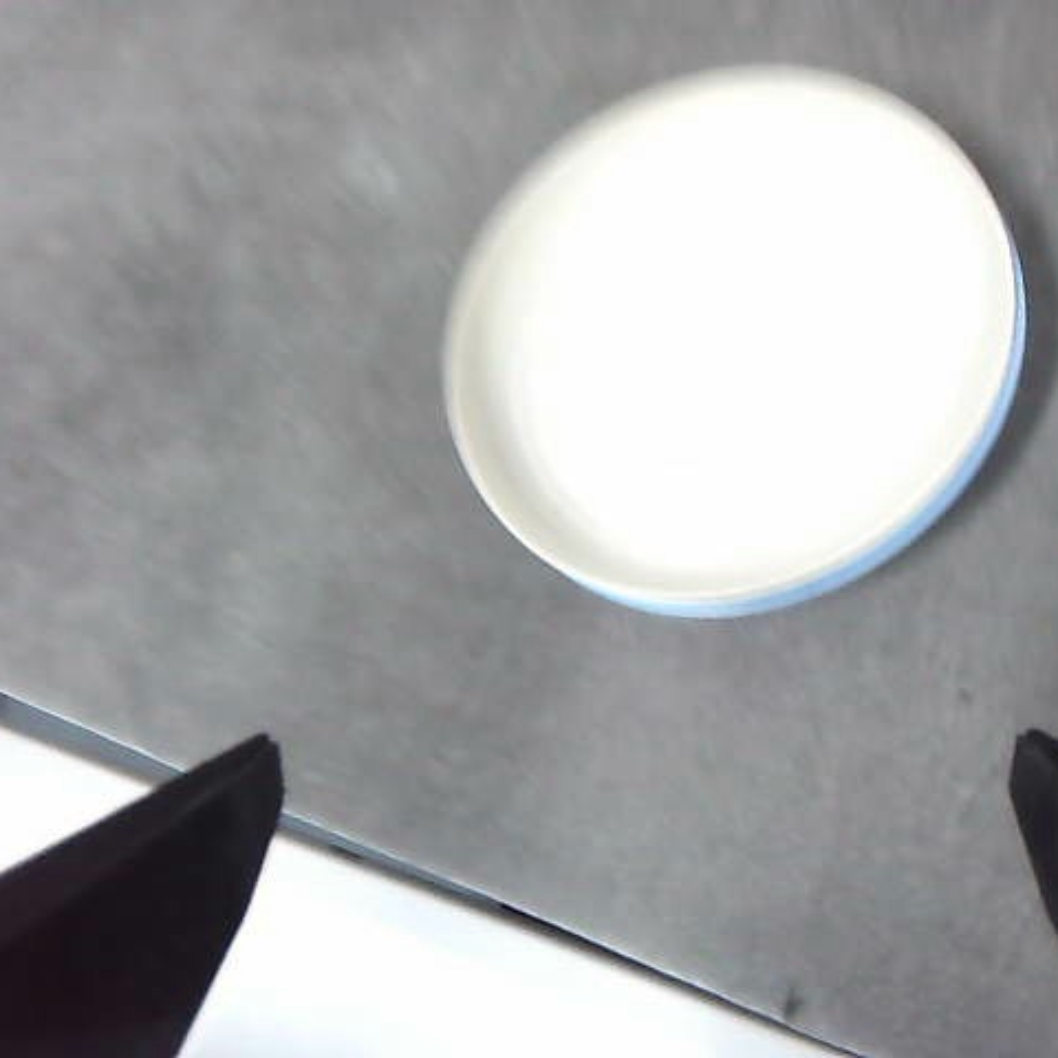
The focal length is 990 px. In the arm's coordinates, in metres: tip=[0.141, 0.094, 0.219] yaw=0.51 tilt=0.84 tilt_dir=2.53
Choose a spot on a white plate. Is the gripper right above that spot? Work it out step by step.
White plate: pixel (728, 331)
Spot straight below the gripper: (942, 854)
Gap right in the image ~ -0.059 m
Gap up in the image ~ 0.188 m
Image right, in the arm's axes = (cos(yaw), sin(yaw)) = (cos(0.51), sin(0.51)) = (0.873, 0.488)
Image up, in the arm's axes = (-sin(yaw), cos(yaw)) = (-0.488, 0.873)
Move = gap right * image right + gap up * image up = -0.059 * (0.873, 0.488) + 0.188 * (-0.488, 0.873) = (-0.143, 0.135) m
Goal = tip + move = (0.141, 0.094) + (-0.143, 0.135) = (-0.002, 0.229) m
Length of the move = sqrt((-0.143)**2 + 0.135**2) = 0.197 m
Lined up (within 0.02 m)? 0.197 >= 0.02, so no
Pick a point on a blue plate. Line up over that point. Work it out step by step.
Blue plate: pixel (997, 411)
Spot straight below the gripper: (942, 854)
Gap right in the image ~ 0.032 m
Gap up in the image ~ 0.130 m
Image right, in the arm's axes = (cos(yaw), sin(yaw)) = (cos(0.51), sin(0.51)) = (0.873, 0.488)
Image up, in the arm's axes = (-sin(yaw), cos(yaw)) = (-0.488, 0.873)
Move = gap right * image right + gap up * image up = 0.032 * (0.873, 0.488) + 0.130 * (-0.488, 0.873) = (-0.036, 0.129) m
Goal = tip + move = (0.141, 0.094) + (-0.036, 0.129) = (0.105, 0.223) m
Length of the move = sqrt((-0.036)**2 + 0.129**2) = 0.134 m
Lined up already (within 0.02 m)? 0.134 >= 0.02, so no
